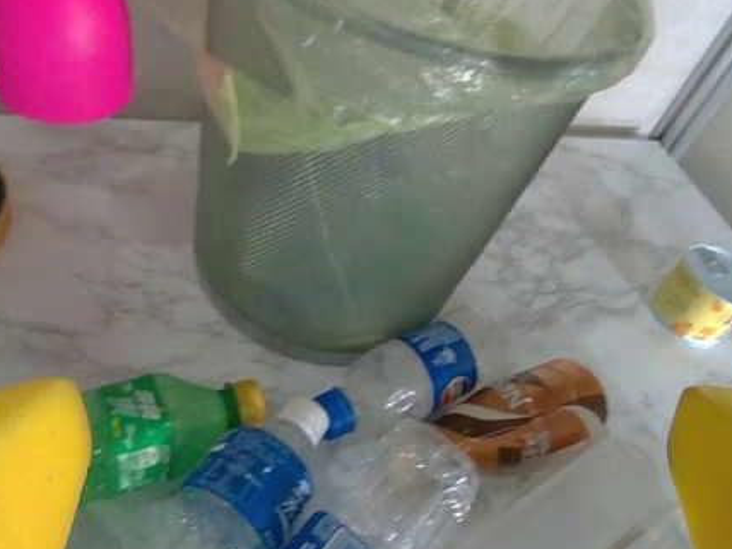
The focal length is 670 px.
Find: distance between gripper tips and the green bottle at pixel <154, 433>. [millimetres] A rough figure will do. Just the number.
308
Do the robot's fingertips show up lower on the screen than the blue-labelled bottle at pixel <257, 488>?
no
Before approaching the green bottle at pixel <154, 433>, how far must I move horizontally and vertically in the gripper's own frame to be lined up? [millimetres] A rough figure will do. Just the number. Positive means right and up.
(-123, -213)
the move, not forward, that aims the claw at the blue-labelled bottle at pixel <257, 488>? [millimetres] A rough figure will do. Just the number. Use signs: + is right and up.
(-65, -230)
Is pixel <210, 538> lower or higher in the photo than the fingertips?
lower
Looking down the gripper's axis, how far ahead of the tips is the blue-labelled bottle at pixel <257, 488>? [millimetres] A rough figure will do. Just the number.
165
